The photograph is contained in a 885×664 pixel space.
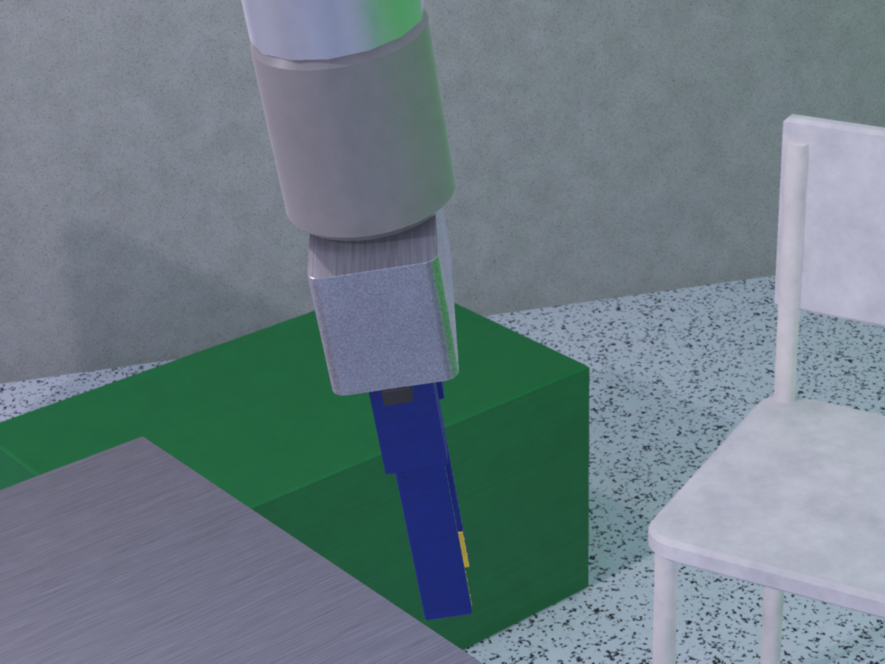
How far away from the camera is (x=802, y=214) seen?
245.0cm

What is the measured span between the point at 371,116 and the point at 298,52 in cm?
3.0

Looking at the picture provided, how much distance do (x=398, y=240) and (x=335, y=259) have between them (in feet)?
0.071

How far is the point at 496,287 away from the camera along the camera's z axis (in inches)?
153.77

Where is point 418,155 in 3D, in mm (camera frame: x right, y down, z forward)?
(-8, -57, 622)

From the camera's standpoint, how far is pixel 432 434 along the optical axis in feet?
2.194

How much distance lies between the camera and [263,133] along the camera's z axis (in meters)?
3.642

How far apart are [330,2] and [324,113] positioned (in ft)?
0.120

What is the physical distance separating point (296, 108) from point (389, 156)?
0.033 m

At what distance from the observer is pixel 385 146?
613 millimetres

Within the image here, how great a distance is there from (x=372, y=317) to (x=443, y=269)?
0.103 ft

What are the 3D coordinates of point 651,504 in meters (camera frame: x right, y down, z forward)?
(0.349, 0.287, 3.236)

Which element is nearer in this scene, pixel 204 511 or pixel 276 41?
pixel 276 41

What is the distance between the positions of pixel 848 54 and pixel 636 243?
56.8cm

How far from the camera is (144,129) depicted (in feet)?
11.739

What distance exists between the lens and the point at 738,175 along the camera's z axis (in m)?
3.945

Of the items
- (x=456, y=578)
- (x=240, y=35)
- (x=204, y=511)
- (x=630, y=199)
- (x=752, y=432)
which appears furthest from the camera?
(x=630, y=199)

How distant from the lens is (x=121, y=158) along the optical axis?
11.778 ft

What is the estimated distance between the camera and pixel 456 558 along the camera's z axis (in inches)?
27.99

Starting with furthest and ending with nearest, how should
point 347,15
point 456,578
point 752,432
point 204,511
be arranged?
point 752,432
point 204,511
point 456,578
point 347,15

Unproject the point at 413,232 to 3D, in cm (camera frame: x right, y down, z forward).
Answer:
(-0.9, -3.2, 63.2)
